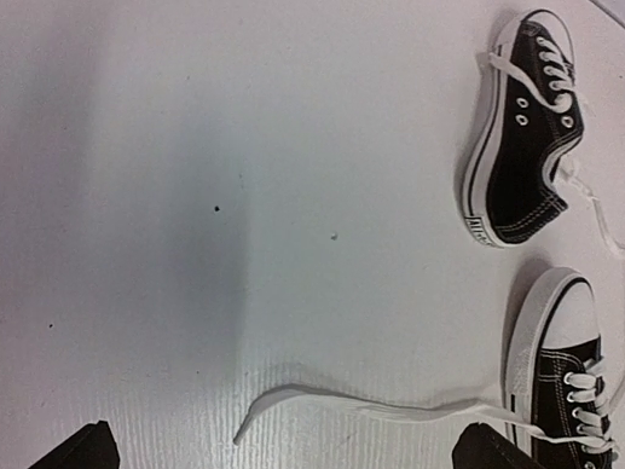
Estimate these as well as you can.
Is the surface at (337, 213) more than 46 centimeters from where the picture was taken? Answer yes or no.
No

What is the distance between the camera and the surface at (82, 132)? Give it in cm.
19.1 centimeters

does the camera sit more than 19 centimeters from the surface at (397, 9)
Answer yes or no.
Yes

